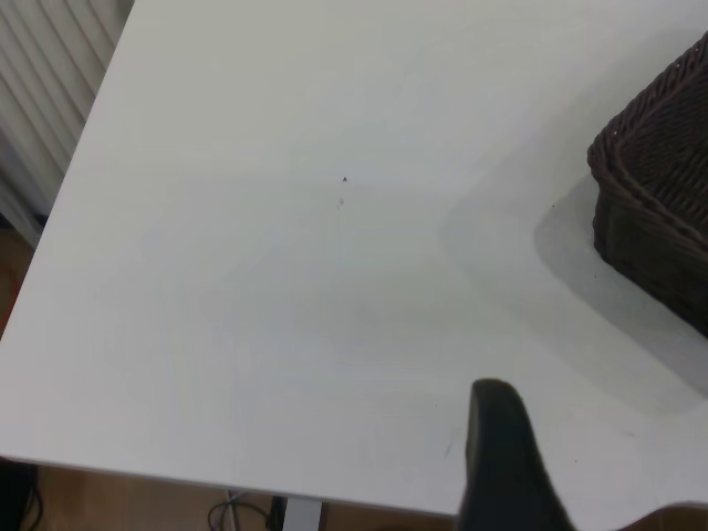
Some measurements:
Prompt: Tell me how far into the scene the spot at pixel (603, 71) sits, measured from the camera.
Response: 55.8 centimeters

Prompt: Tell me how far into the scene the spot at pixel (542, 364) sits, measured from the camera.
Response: 44.4 centimeters

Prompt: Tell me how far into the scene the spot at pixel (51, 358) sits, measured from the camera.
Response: 46.1 centimeters

